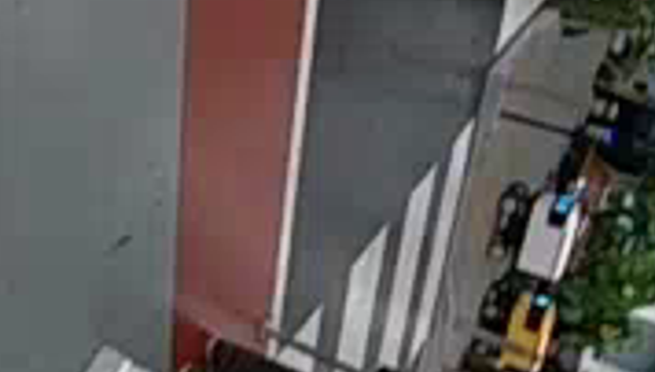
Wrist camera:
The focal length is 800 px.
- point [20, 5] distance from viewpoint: 5.3 feet
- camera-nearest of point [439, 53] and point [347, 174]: point [347, 174]
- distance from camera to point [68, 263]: 6.9 feet
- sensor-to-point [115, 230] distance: 7.5 feet
